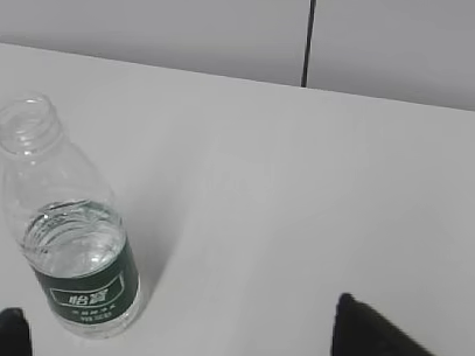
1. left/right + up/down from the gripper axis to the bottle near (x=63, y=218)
Left: 5.8 centimetres / down: 5.1 centimetres
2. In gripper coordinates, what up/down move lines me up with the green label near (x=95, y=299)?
Down: 11.0 centimetres
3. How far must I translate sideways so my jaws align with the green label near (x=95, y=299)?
Left: 4.7 centimetres
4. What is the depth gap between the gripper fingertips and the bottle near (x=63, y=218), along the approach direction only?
17.0 centimetres
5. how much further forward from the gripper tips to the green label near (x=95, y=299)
18.4 centimetres
